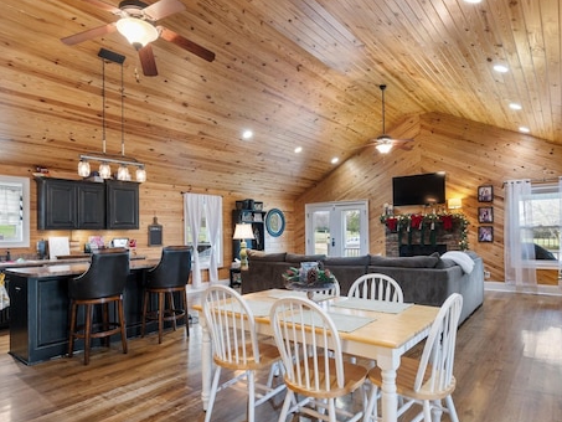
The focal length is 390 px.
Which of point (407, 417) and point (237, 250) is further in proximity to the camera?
point (237, 250)

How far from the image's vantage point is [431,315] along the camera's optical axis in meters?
2.42

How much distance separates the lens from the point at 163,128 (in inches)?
242

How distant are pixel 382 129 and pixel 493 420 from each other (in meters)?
7.18

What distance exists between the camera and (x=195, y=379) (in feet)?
11.0

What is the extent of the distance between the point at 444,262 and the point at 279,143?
4100mm

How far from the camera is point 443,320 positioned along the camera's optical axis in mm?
1963

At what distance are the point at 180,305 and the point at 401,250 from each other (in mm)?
5140

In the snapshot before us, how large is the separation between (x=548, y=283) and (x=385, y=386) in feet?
23.4

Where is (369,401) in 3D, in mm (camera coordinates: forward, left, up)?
(2245, -528, -1140)

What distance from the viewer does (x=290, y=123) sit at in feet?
23.3

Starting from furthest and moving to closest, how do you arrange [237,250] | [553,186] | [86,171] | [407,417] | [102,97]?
[237,250] → [553,186] → [102,97] → [86,171] → [407,417]

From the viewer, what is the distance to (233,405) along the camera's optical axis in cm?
283

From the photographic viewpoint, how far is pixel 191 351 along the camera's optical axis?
13.5 feet

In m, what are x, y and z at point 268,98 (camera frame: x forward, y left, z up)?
(6.19, 0.19, 1.76)

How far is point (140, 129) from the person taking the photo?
6044 millimetres

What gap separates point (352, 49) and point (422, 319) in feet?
13.0

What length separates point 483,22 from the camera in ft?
11.2

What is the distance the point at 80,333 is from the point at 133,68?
3100mm

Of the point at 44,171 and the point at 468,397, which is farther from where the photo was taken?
the point at 44,171

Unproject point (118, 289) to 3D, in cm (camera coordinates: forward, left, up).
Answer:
(405, 168, -82)

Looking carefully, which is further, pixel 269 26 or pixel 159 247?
pixel 159 247

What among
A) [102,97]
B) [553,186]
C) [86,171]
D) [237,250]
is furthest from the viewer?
[237,250]
